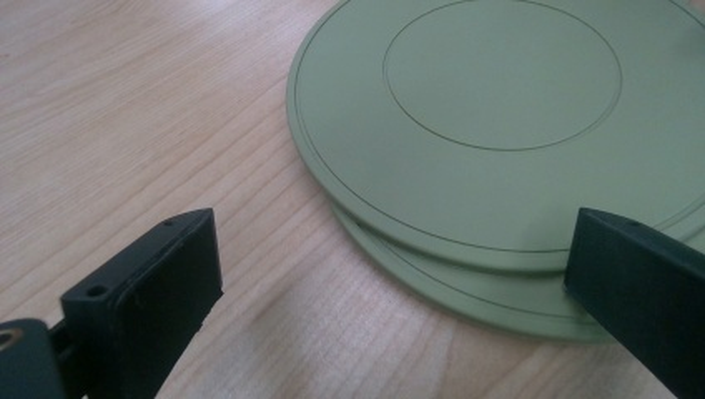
Guess how far the surface at [562, 308] is from the lens. (in meters)
Answer: Approximately 0.086 m.
between the surface at [130, 201] and the surface at [577, 187] which is further from camera
Answer: The surface at [130, 201].
Estimate how far from the lens the surface at [436, 271] is. (in meters)
Answer: Approximately 0.093 m.
Distance of the surface at [303, 103] from the lens, in meters?
Answer: Approximately 0.128 m.
